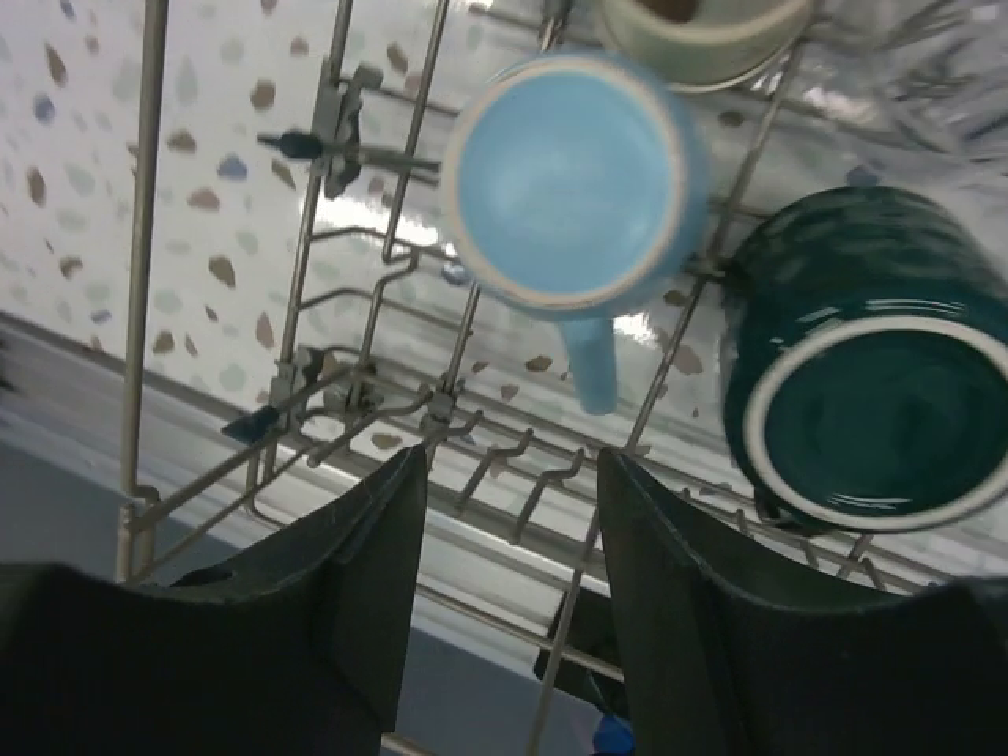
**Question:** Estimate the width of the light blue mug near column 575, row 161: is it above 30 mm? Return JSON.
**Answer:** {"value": true}

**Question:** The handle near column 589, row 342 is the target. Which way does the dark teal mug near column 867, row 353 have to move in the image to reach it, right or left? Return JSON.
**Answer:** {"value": "left"}

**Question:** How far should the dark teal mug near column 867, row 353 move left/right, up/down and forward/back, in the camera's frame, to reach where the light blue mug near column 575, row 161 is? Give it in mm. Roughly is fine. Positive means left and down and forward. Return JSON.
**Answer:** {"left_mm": 76, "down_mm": -43, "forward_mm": -16}

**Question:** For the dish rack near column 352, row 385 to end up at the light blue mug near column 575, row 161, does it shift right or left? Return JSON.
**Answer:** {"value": "right"}

